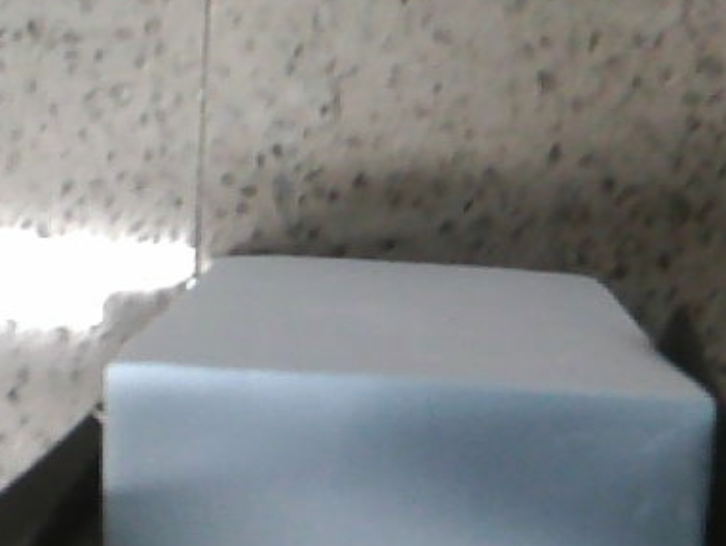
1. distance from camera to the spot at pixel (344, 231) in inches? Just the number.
5.8
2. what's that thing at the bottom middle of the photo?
a pale white and light blue block
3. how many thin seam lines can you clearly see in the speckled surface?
there's one clear seam line.
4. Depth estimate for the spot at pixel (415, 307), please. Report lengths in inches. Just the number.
4.6
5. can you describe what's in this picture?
a pale, boxy object with a whitish top and a light blue front fills the lower part of the view, with dark shapes on either side of it. behind it is a beige speckled surface with a thin seam running down it and a bright glare on the left.
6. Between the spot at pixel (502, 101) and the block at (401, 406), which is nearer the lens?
block at (401, 406)
